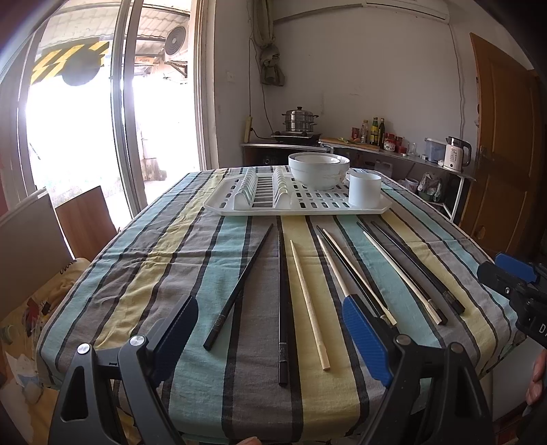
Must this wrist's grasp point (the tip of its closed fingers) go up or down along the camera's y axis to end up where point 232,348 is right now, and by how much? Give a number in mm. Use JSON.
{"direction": "down", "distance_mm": 60}

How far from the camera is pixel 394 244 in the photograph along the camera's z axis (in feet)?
0.983

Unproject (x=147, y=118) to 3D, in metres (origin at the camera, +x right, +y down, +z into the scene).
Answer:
(-1.841, -1.806, 2.354)

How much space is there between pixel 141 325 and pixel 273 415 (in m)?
0.155

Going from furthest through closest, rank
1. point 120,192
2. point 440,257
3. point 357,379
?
point 120,192, point 440,257, point 357,379

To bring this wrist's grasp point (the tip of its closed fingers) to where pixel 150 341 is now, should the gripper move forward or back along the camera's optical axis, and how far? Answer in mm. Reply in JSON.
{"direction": "back", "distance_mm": 65}

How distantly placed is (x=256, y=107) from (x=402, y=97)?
1.297 metres

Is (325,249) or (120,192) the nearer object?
(325,249)

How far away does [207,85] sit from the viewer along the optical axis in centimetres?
118.0

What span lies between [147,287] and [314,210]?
29.2 cm

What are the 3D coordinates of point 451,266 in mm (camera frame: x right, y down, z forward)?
(289, 44, 243)

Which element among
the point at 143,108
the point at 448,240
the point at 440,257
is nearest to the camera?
the point at 440,257

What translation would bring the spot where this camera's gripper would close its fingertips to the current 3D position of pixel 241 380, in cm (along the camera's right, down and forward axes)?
(-2.3, 7.5, 0.7)

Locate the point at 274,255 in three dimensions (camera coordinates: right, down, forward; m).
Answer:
(0.005, 0.022, 0.281)

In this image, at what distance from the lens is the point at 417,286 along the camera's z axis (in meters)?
0.213

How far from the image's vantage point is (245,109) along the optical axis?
59.49 inches

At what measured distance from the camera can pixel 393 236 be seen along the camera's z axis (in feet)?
1.051

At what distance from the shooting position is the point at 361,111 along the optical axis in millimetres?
1455

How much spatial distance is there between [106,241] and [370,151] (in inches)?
66.07

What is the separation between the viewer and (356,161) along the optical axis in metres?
1.587

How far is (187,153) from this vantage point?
1561 mm

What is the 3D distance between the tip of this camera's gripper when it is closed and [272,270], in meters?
0.126

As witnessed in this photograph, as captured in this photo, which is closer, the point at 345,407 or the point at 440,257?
the point at 345,407

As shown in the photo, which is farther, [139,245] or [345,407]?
[139,245]

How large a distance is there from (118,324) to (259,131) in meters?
1.920

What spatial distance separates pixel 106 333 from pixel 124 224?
1.190 meters

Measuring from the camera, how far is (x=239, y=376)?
141 mm
